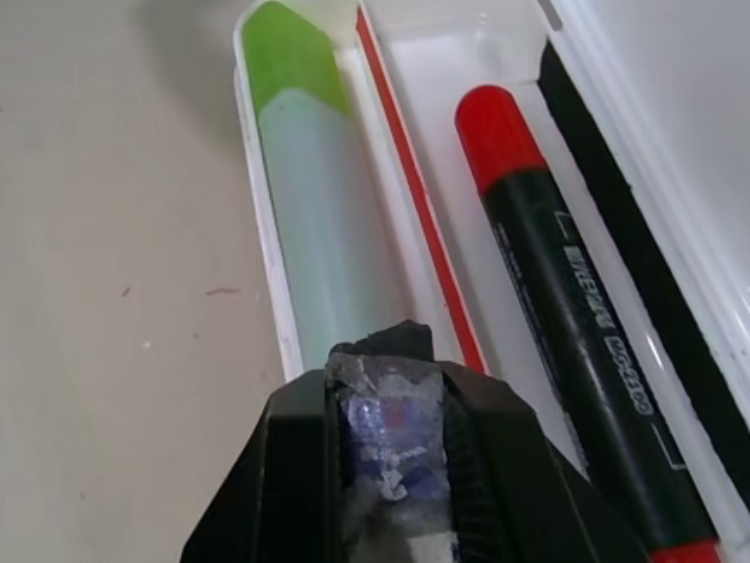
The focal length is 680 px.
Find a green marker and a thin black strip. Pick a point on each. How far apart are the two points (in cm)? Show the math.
Green marker: pixel (344, 292), depth ≈ 15.2 cm
Thin black strip: pixel (718, 410), depth ≈ 15.0 cm
Gap across the image ≈ 8.7 cm
Depth gap = 15.2 − 15.0 = 0.2 cm
Distance = √(gap across the image² + depth gap²) = √(8.7² + 0.2²) = 8.7 cm
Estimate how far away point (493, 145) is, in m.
0.176
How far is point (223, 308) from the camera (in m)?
0.175
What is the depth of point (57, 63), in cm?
21.8
